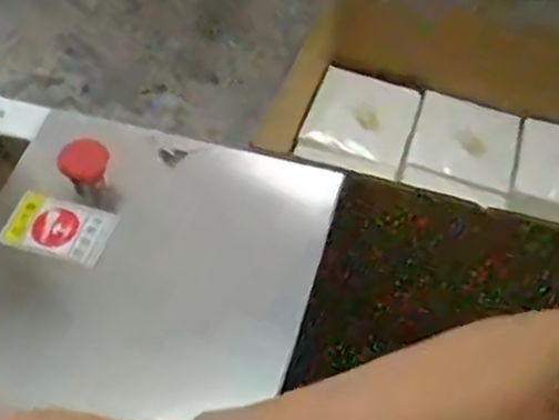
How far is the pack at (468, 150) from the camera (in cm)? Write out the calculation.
Endpoints: (412, 135), (514, 165)
Physical size ≈ 12.2 cm
Size in the image = √((514 - 412)² + (165 - 135)²) = 106 px
Focal length ≈ 750 px
Depth = focal length · physical size / size in the image = 750 · 12.2 / 106 = 86.3 cm
